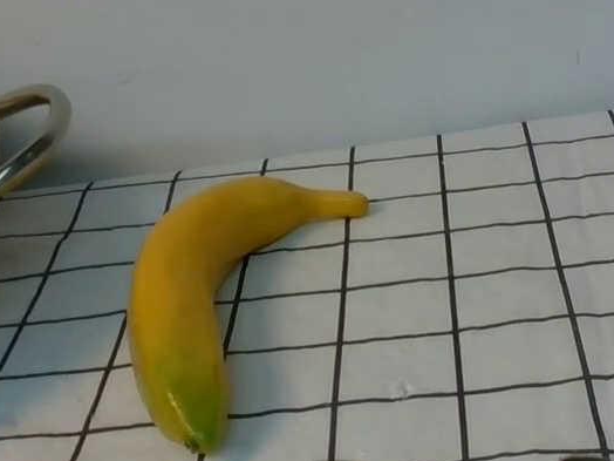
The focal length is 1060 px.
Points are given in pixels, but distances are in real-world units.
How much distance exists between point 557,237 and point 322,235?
113 mm

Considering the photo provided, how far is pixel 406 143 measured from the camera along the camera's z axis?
59.4 centimetres

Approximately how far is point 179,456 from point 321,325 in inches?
3.50

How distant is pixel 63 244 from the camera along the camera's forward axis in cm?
55.0

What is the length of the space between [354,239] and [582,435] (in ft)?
0.587

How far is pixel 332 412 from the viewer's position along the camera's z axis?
15.76 inches

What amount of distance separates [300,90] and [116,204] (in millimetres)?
116

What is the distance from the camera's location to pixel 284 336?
0.450 meters

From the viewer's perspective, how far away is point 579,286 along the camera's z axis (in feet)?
1.459

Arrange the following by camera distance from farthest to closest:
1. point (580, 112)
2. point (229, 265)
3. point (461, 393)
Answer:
point (580, 112)
point (229, 265)
point (461, 393)

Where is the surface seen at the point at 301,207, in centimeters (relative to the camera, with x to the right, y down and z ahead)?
(-0.2, -1.1, 51.7)

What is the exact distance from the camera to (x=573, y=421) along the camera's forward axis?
1.214ft

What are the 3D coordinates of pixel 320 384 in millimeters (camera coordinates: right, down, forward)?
(5, 60, 416)

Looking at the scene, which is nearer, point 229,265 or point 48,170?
point 229,265

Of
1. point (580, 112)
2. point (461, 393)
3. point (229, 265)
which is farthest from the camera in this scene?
point (580, 112)

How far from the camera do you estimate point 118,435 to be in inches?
16.06

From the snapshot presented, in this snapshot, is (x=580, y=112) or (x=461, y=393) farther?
(x=580, y=112)

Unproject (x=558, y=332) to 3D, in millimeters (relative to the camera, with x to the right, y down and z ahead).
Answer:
(101, 41, 419)

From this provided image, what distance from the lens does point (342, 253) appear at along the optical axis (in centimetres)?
49.9

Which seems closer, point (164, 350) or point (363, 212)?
point (164, 350)

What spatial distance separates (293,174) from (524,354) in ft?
0.678

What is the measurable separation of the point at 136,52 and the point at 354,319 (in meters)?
0.212

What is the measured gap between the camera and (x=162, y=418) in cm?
39.2
